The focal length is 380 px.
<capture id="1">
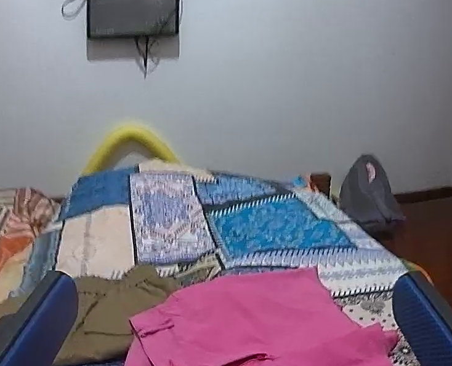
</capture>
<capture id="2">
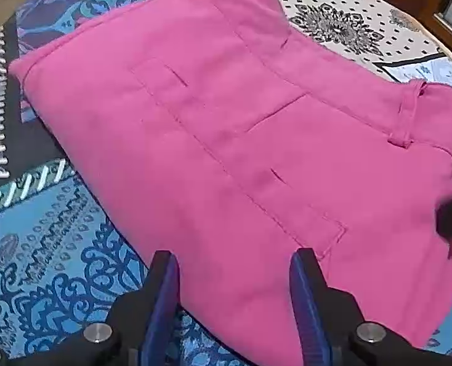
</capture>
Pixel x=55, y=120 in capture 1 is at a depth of 1.6 m.
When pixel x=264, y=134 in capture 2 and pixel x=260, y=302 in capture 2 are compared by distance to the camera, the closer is pixel x=260, y=302 in capture 2.
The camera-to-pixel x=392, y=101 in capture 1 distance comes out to 1.9 m.
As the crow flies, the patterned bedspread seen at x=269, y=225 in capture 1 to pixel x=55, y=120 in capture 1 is 1.2 m.
